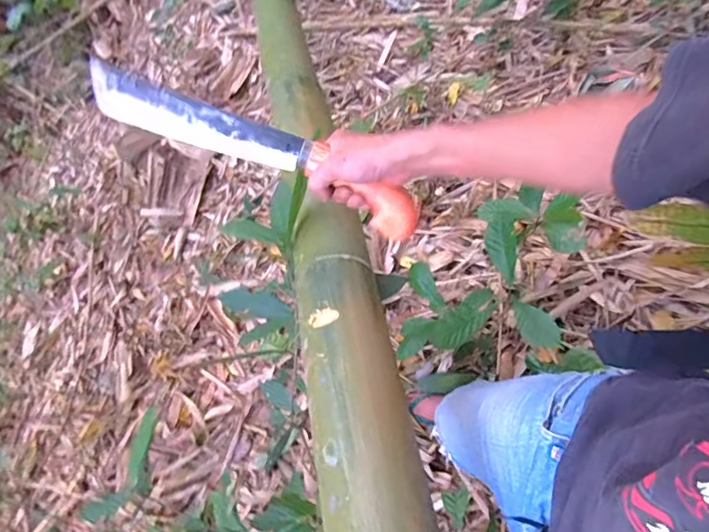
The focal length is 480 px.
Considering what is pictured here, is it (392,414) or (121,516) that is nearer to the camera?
(392,414)

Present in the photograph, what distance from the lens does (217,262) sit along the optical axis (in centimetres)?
198.2

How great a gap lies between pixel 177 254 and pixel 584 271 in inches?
63.71

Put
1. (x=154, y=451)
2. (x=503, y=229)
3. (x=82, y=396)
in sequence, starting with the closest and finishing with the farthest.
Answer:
(x=503, y=229), (x=154, y=451), (x=82, y=396)

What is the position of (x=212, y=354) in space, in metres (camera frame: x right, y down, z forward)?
(-0.519, 0.323, 1.748)

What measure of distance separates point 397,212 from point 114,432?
4.998ft

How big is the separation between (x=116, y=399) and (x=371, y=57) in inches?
79.34

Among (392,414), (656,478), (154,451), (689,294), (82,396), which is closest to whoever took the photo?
(656,478)

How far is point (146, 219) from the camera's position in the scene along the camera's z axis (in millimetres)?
2179

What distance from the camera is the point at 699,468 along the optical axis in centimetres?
24.5

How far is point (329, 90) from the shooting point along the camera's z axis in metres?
2.488

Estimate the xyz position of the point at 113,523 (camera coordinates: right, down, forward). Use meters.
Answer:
(-0.696, 0.745, 1.378)

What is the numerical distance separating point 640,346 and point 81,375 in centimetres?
207.0

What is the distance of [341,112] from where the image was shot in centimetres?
231.2

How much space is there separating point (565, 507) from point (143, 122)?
0.584 m

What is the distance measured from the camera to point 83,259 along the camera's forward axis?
235.1 centimetres

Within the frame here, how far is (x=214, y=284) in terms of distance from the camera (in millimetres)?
1929

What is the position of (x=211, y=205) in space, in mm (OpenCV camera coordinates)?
(-662, -282, 2206)

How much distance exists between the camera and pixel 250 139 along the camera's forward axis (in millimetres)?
546

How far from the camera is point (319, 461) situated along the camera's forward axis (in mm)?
578

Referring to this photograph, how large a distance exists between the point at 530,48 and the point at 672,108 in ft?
6.623

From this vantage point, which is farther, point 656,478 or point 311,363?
point 311,363

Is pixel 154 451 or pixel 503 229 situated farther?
pixel 154 451
